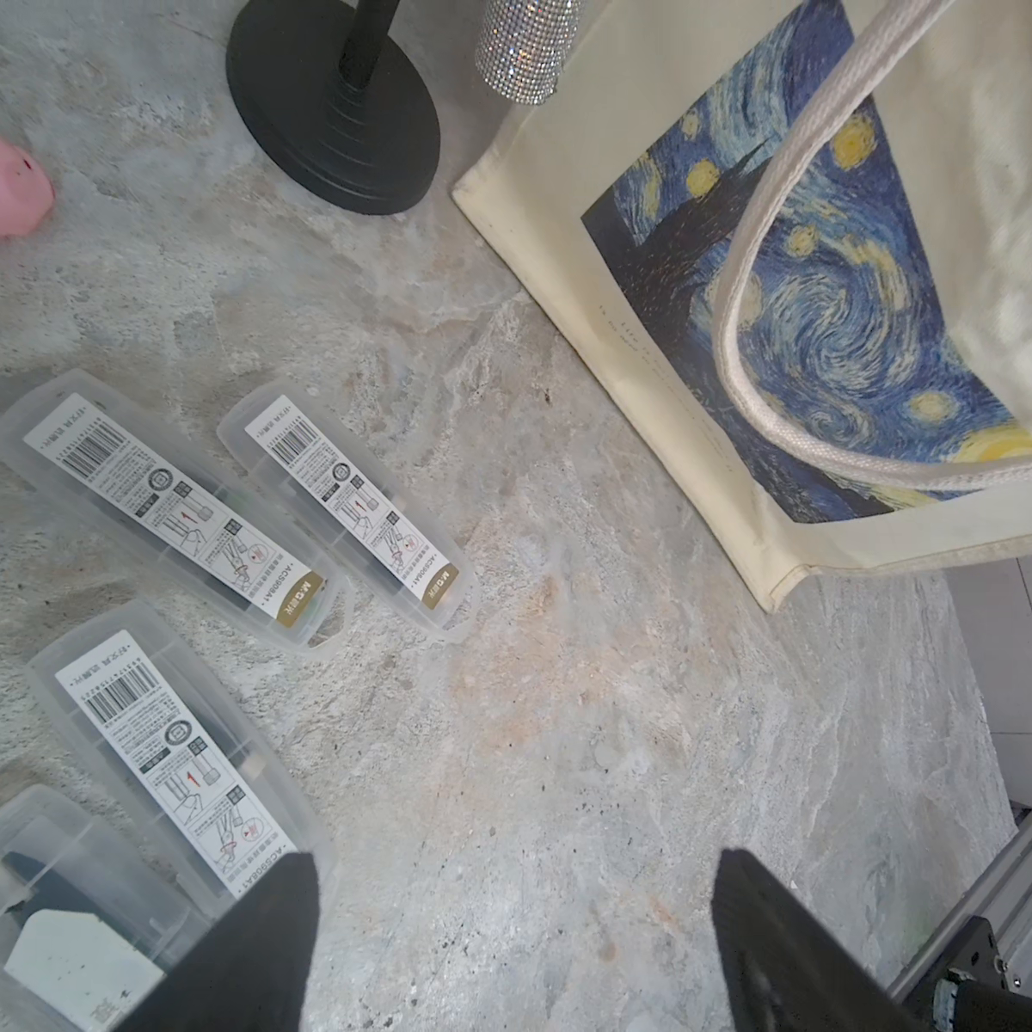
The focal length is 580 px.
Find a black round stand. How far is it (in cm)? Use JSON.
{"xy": [330, 91], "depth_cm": 29.8}
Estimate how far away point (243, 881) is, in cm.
20.9
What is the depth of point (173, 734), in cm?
20.6
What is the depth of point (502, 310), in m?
0.351
